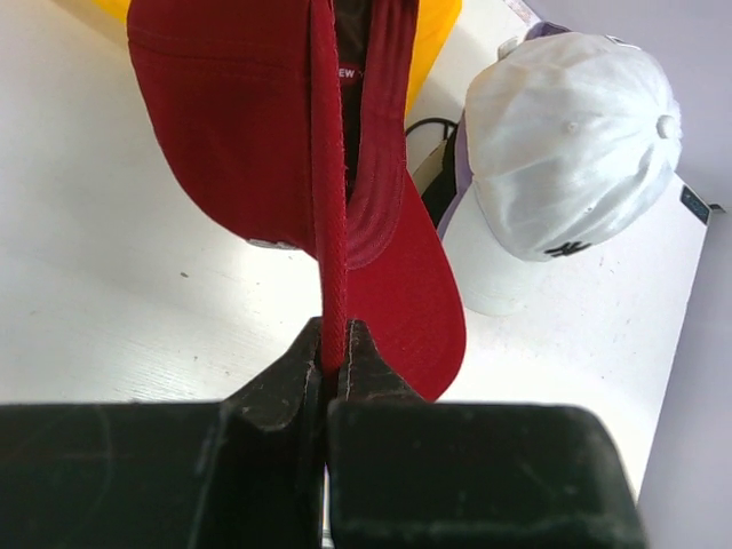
(1) What's the distance from my viewpoint to point [49, 235] (centimeters)? Answer in a sentence.
Solution: Point [49, 235] sits about 37.2 cm away.
(2) Which sits in front relative to the camera, point [60, 461] or point [580, 206]? Answer in a sentence.
Solution: That's point [60, 461].
(3) How far apart, point to point, are point [659, 84] and point [475, 418] (centimeters)? Answer in a sentence.
Solution: They're about 40.1 cm apart.
(4) Measured from the camera, is point [144, 240] farther than point [659, 84]? (yes/no)
Solution: yes
(5) What's the depth to point [52, 353] (centimeters)? Tell me briefly.
Solution: 37.7 cm from the camera.
(6) What distance is point [475, 418] from the camera at (centimeters)? Answer in a sentence.
Solution: I'd say 3.3 cm.
